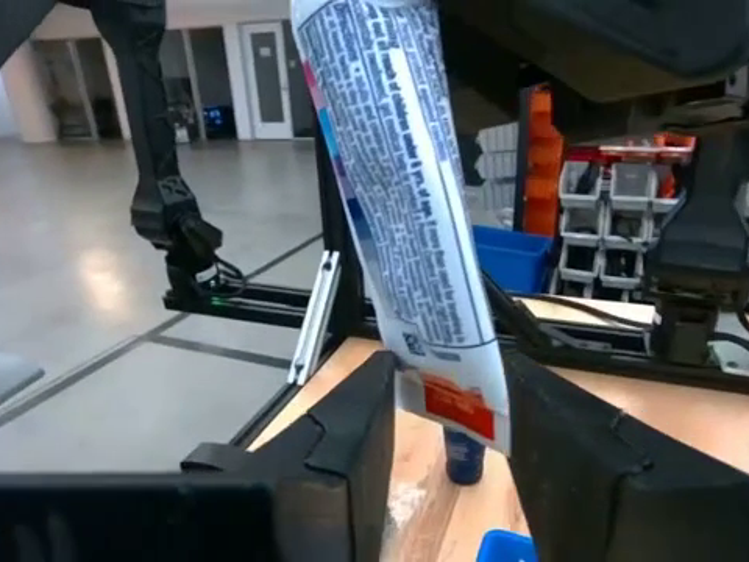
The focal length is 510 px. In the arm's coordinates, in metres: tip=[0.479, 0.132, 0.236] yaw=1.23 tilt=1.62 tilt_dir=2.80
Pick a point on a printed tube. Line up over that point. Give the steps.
Printed tube: pixel (400, 220)
Where the gripper would land: (442, 367)
Error right in the picture ≈ -0.008 m
Error up in the picture ≈ -0.005 m (measured in the arm's xy plane; from this camera angle, the point appears above the landing spot)
Picture right, in the arm's axes = (cos(yaw), sin(yaw)) = (cos(1.23), sin(1.23)) = (0.334, 0.942)
Picture up, in the arm's axes = (-sin(yaw), cos(yaw)) = (-0.942, 0.334)
Move = error right × picture right + error up × picture up = -0.008 × (0.334, 0.942) + (-0.005) × (-0.942, 0.334) = (0.002, -0.009) m
Target = tip + move = (0.479, 0.132) + (0.002, -0.009) = (0.481, 0.123) m
Distance to move = √(0.002² + (-0.009)²) = 0.009 m
Lined up to begin with (within 0.02 m)? 0.009 < 0.02, so yes
